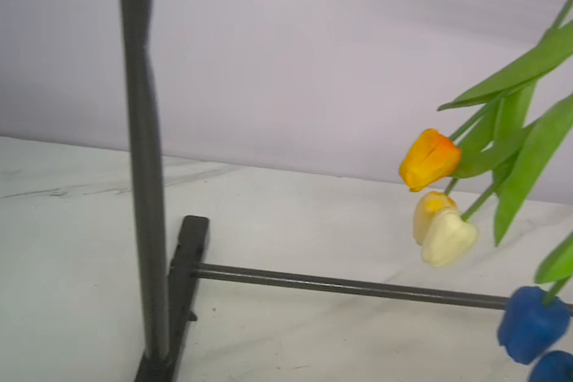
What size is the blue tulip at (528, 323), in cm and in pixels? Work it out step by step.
Real size ~ 3.6 cm
Opposite edges: (505, 347), (549, 303)
Apparent size = sqrt((549 - 505)**2 + (347 - 303)**2) = 62 px
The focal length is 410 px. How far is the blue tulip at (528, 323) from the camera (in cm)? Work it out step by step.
Depth = focal length * real size / apparent size = 410 * 3.6 / 62 = 23.8 cm
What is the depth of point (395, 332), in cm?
39.5
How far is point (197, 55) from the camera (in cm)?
48.7
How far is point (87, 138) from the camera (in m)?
0.538
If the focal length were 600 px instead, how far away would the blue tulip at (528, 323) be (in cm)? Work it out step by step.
Depth = focal length * real size / apparent size = 600 * 3.6 / 62 = 34.8 cm
